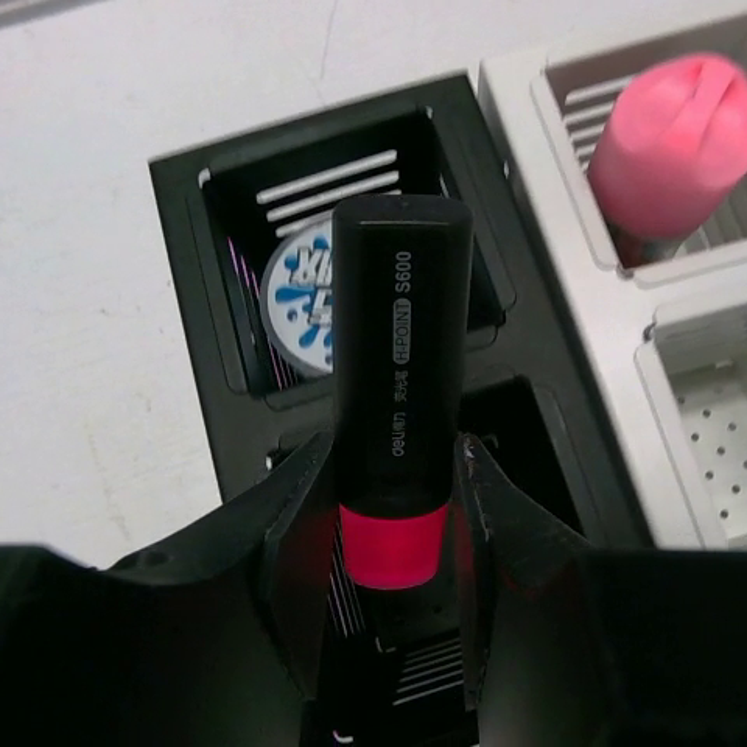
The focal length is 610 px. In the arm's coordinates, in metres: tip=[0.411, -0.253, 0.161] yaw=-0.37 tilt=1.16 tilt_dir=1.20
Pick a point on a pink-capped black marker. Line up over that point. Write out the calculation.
Pink-capped black marker: at (391, 405)
Where the gripper would land: (395, 448)
Gap right in the picture: about 0.000 m
Gap up in the picture: about 0.004 m
Picture right, in the arm's axes = (cos(yaw), sin(yaw)) = (cos(-0.37), sin(-0.37)) = (0.932, -0.362)
Picture up, in the arm's axes = (-sin(yaw), cos(yaw)) = (0.362, 0.932)
Move = gap right * picture right + gap up * picture up = 0.000 * (0.932, -0.362) + 0.004 * (0.362, 0.932) = (0.001, 0.004) m
Target = tip + move = (0.411, -0.253) + (0.001, 0.004) = (0.412, -0.249) m
Distance to move = sqrt(0.001^2 + 0.004^2) = 0.004 m
Lined up before moving (within 0.02 m)? 0.004 < 0.02, so yes
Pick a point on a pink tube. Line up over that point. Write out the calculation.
Pink tube: at (676, 150)
Where the gripper would land: (395, 448)
Gap right in the picture: about 0.072 m
Gap up in the picture: about 0.076 m
Picture right, in the arm's axes = (cos(yaw), sin(yaw)) = (cos(-0.37), sin(-0.37)) = (0.932, -0.362)
Picture up, in the arm's axes = (-sin(yaw), cos(yaw)) = (0.362, 0.932)
Move = gap right * picture right + gap up * picture up = 0.072 * (0.932, -0.362) + 0.076 * (0.362, 0.932) = (0.095, 0.045) m
Target = tip + move = (0.411, -0.253) + (0.095, 0.045) = (0.506, -0.208) m
Distance to move = sqrt(0.095^2 + 0.045^2) = 0.105 m
Lined up before moving (within 0.02 m)? 0.105 >= 0.02, so no
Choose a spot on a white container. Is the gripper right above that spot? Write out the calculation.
White container: at (617, 335)
Where the gripper would land: (395, 448)
Gap right in the picture: about 0.062 m
Gap up in the picture: about 0.035 m
Picture right, in the arm's axes = (cos(yaw), sin(yaw)) = (cos(-0.37), sin(-0.37)) = (0.932, -0.362)
Picture up, in the arm's axes = (-sin(yaw), cos(yaw)) = (0.362, 0.932)
Move = gap right * picture right + gap up * picture up = 0.062 * (0.932, -0.362) + 0.035 * (0.362, 0.932) = (0.070, 0.010) m
Target = tip + move = (0.411, -0.253) + (0.070, 0.010) = (0.481, -0.243) m
Distance to move = sqrt(0.070^2 + 0.010^2) = 0.071 m
Lined up (within 0.02 m)? 0.071 >= 0.02, so no
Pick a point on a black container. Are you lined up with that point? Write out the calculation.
Black container: at (189, 249)
Where the gripper would land: (395, 448)
Gap right in the picture: about -0.064 m
Gap up in the picture: about 0.063 m
Picture right, in the arm's axes = (cos(yaw), sin(yaw)) = (cos(-0.37), sin(-0.37)) = (0.932, -0.362)
Picture up, in the arm's axes = (-sin(yaw), cos(yaw)) = (0.362, 0.932)
Move = gap right * picture right + gap up * picture up = -0.064 * (0.932, -0.362) + 0.063 * (0.362, 0.932) = (-0.037, 0.082) m
Target = tip + move = (0.411, -0.253) + (-0.037, 0.082) = (0.374, -0.171) m
Distance to move = sqrt((-0.037)^2 + 0.082^2) = 0.090 m
Lined up (within 0.02 m)? 0.090 >= 0.02, so no
